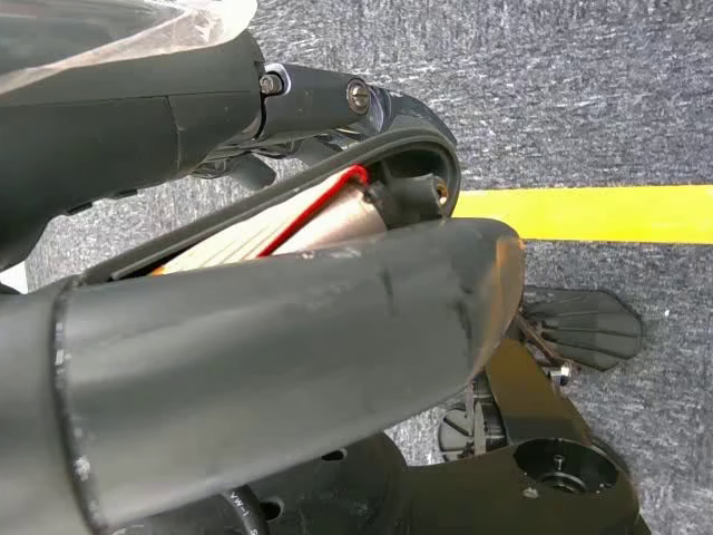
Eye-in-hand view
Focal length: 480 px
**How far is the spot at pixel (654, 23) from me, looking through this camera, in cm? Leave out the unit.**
51.1

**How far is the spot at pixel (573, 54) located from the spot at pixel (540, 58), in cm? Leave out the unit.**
3.4

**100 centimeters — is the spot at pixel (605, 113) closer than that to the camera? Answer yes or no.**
yes

